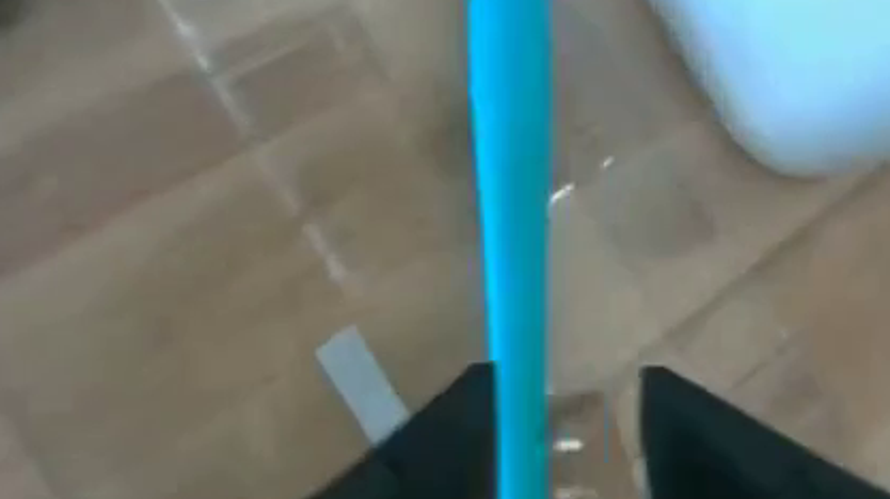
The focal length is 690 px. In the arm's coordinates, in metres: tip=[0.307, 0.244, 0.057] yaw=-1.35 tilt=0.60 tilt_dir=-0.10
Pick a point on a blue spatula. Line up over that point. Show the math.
Blue spatula: pixel (506, 203)
Spot straight below the gripper: (521, 401)
Error right in the image: about -0.004 m
Error up in the image: about 0.041 m
Image right, in the arm's axes = (cos(yaw), sin(yaw)) = (cos(-1.35), sin(-1.35)) = (0.219, -0.976)
Image up, in the arm's axes = (-sin(yaw), cos(yaw)) = (0.976, 0.219)
Move = error right * image right + error up * image up = -0.004 * (0.219, -0.976) + 0.041 * (0.976, 0.219) = (0.039, 0.013) m
New position = tip + move = (0.307, 0.244) + (0.039, 0.013) = (0.346, 0.257) m
Distance to move = sqrt(0.039^2 + 0.013^2) = 0.041 m
Lined up already (within 0.02 m)? 0.041 >= 0.02, so no
